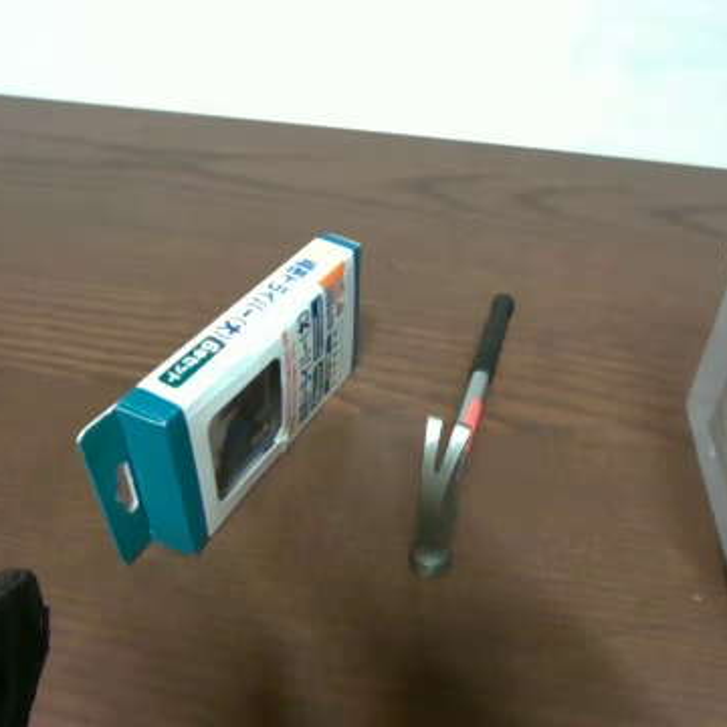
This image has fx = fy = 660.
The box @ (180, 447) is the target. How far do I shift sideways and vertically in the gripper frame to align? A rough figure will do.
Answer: 8 cm to the left, 5 cm down
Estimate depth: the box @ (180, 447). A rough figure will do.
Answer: approx. 22 cm
